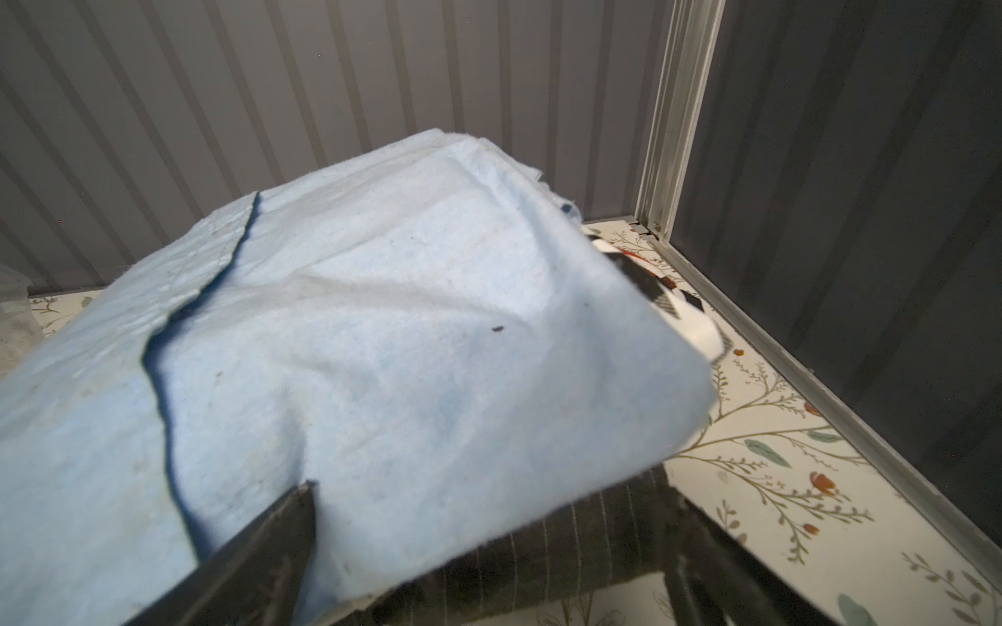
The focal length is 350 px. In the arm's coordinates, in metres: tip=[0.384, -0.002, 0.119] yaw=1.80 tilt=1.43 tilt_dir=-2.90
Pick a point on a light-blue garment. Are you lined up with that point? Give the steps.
Light-blue garment: pixel (419, 353)
Spot straight below the gripper: (495, 572)
Offset right in the picture ~ -0.019 m
Offset up in the picture ~ 0.026 m
Picture right, in the arm's axes = (cos(yaw), sin(yaw)) = (cos(1.80), sin(1.80)) = (-0.227, 0.974)
Picture up, in the arm's axes = (-sin(yaw), cos(yaw)) = (-0.974, -0.227)
Move = offset right * picture right + offset up * picture up = -0.019 * (-0.227, 0.974) + 0.026 * (-0.974, -0.227) = (-0.021, -0.024) m
Target = tip + move = (0.384, -0.002) + (-0.021, -0.024) = (0.363, -0.026) m
Distance to move = sqrt((-0.021)**2 + (-0.024)**2) = 0.032 m
Lined up (within 0.02 m)? 0.032 >= 0.02, so no
